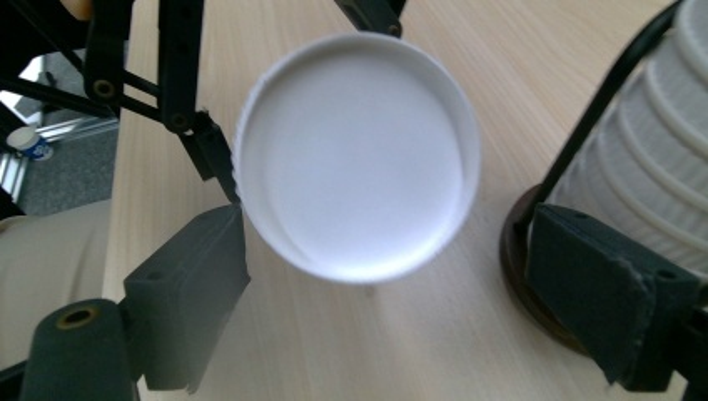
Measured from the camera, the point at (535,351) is 18.1 cm away.
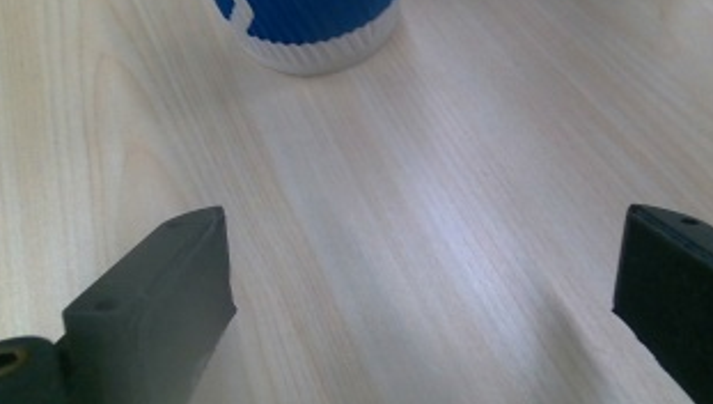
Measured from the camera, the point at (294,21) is 14.2 cm away.
